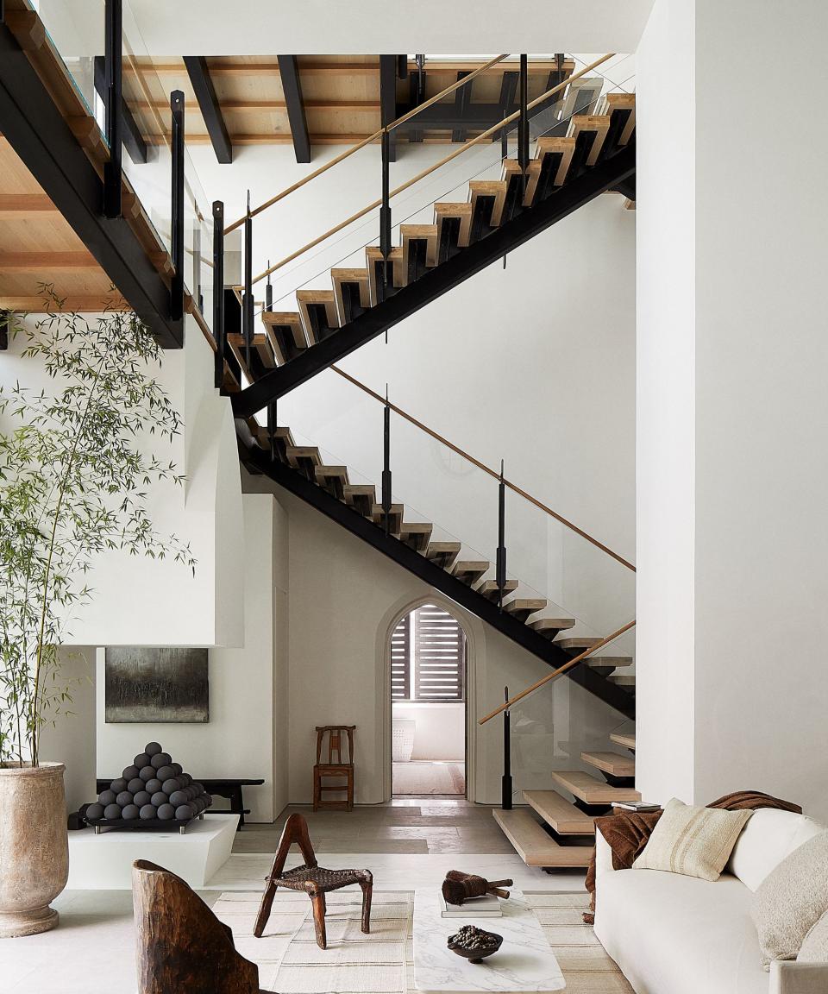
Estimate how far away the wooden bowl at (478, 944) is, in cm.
361.9
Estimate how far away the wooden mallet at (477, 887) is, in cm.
436.3
